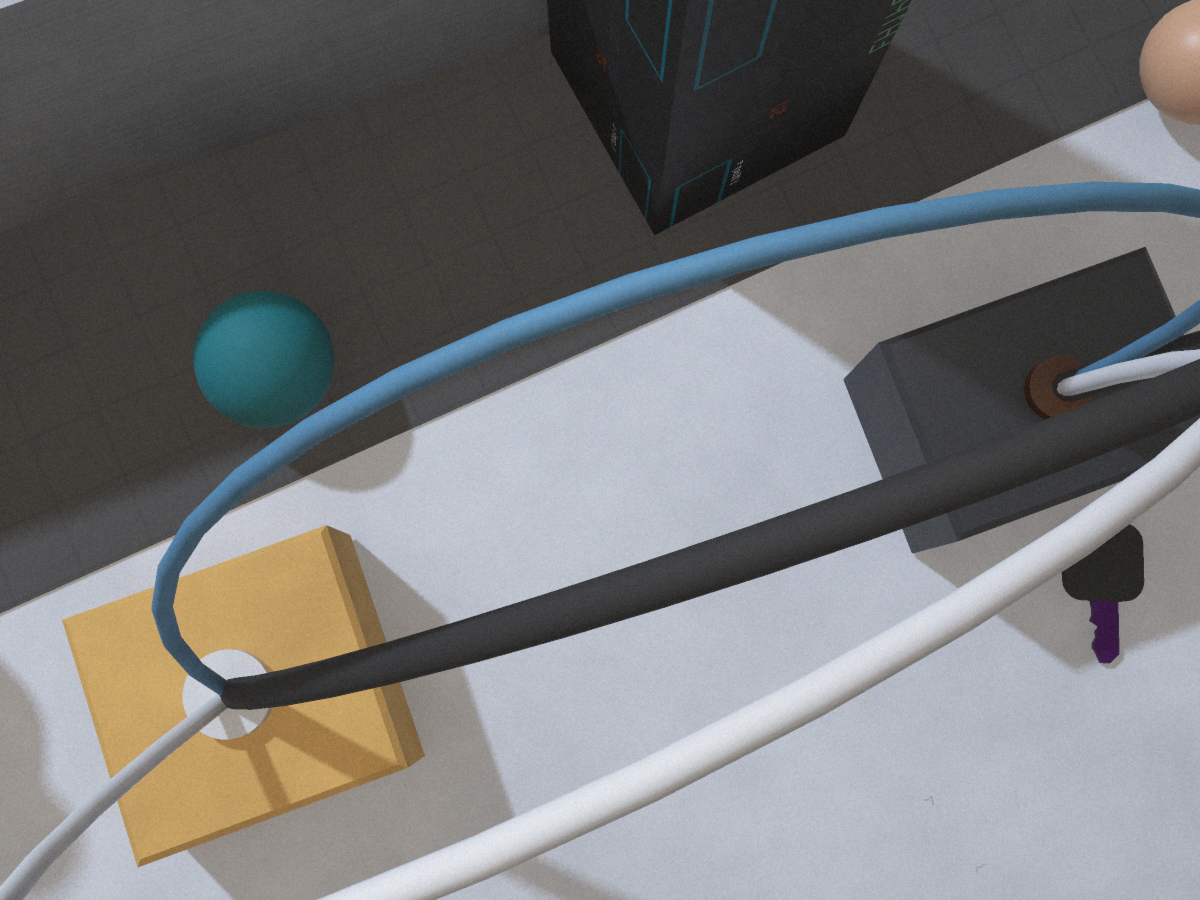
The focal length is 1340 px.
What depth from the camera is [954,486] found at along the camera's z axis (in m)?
0.212

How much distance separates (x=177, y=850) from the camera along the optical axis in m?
0.378

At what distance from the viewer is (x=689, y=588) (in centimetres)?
22.5

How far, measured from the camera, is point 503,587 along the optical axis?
43.0 centimetres

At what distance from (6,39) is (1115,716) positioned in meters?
0.377

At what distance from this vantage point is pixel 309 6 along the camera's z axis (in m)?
0.380

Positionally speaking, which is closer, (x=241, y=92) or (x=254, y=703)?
(x=254, y=703)

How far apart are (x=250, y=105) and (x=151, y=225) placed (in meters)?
0.056

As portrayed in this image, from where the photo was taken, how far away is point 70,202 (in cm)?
44.2

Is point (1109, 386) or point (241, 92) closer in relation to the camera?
point (1109, 386)

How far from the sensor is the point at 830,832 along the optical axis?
0.419 metres

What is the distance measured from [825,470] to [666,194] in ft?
0.340

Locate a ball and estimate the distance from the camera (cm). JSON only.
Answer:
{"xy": [263, 359], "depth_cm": 39.6}

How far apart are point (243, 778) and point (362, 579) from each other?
72 mm

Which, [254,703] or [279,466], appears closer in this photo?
[279,466]

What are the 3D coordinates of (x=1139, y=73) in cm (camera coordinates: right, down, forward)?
(17.7, -12.4, 43.9)

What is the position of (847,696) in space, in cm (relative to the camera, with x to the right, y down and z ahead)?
(2.9, 2.9, 15.7)

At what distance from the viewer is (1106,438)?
0.214 m
